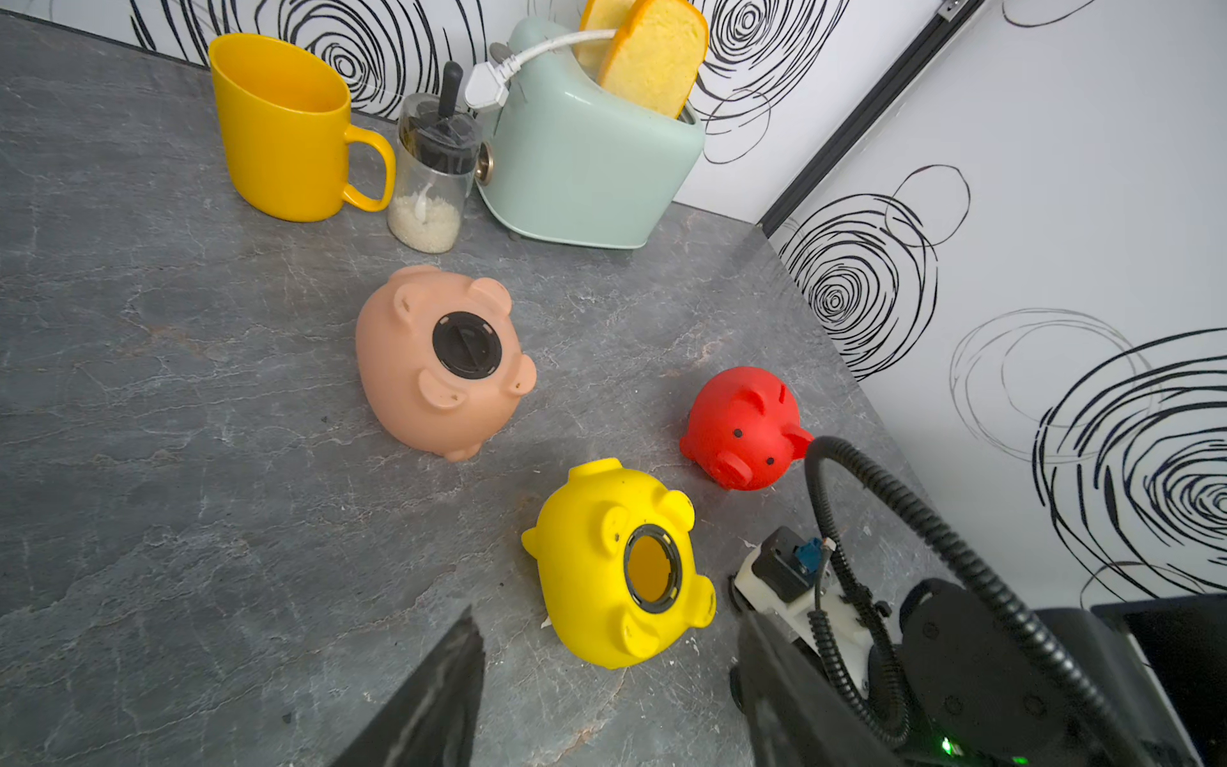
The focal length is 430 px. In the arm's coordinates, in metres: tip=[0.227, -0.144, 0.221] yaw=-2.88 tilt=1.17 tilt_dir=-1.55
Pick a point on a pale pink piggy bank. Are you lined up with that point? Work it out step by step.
Pale pink piggy bank: pixel (449, 374)
Spot straight below the gripper: (426, 692)
Gap right in the picture ≈ -0.037 m, ignoring height (the point only appears right of the landing spot because of the viewpoint)
Gap up in the picture ≈ 0.143 m
Picture right, in the arm's axes = (cos(yaw), sin(yaw)) = (cos(-2.88), sin(-2.88)) = (-0.966, -0.259)
Picture up, in the arm's axes = (-sin(yaw), cos(yaw)) = (0.259, -0.966)
Move = gap right × picture right + gap up × picture up = -0.037 × (-0.966, -0.259) + 0.143 × (0.259, -0.966) = (0.073, -0.129) m
Goal = tip + move = (0.227, -0.144) + (0.073, -0.129) = (0.300, -0.273) m
Distance to move = √(0.073² + (-0.129)²) = 0.148 m
Lined up (within 0.02 m)? 0.148 ≥ 0.02, so no
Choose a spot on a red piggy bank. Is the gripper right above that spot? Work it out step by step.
Red piggy bank: pixel (748, 438)
Spot straight below the gripper: (426, 692)
Gap right in the picture ≈ 0.212 m
Gap up in the picture ≈ 0.175 m
Picture right, in the arm's axes = (cos(yaw), sin(yaw)) = (cos(-2.88), sin(-2.88)) = (-0.966, -0.259)
Picture up, in the arm's axes = (-sin(yaw), cos(yaw)) = (0.259, -0.966)
Move = gap right × picture right + gap up × picture up = 0.212 × (-0.966, -0.259) + 0.175 × (0.259, -0.966) = (-0.159, -0.224) m
Goal = tip + move = (0.227, -0.144) + (-0.159, -0.224) = (0.068, -0.368) m
Distance to move = √((-0.159)² + (-0.224)²) = 0.275 m
Lined up (within 0.02 m)? 0.275 ≥ 0.02, so no
